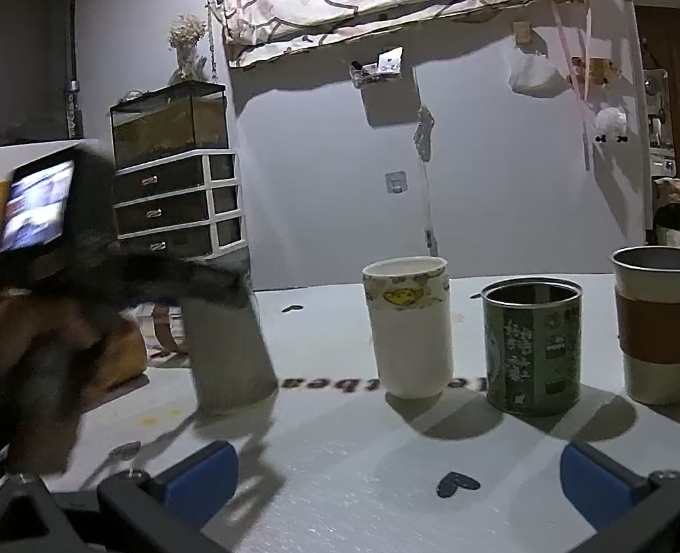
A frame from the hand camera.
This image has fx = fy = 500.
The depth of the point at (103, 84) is 152.6 cm.
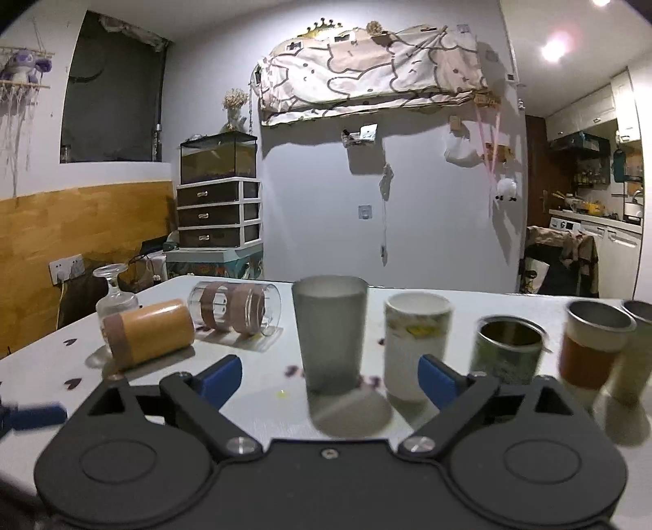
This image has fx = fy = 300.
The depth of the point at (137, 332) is 31.6 cm.
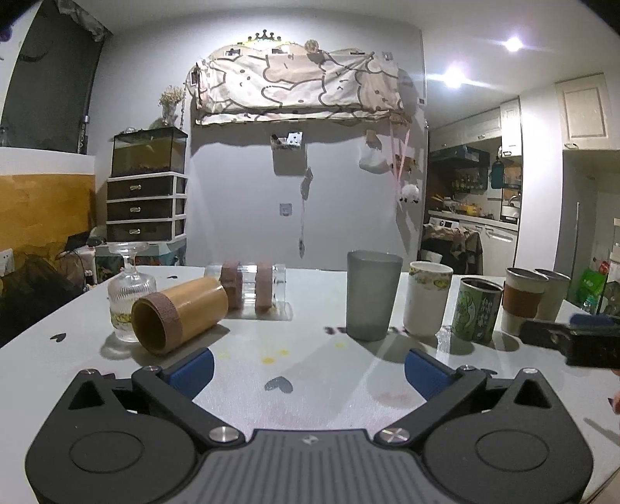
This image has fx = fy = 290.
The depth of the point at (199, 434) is 6.0 cm.
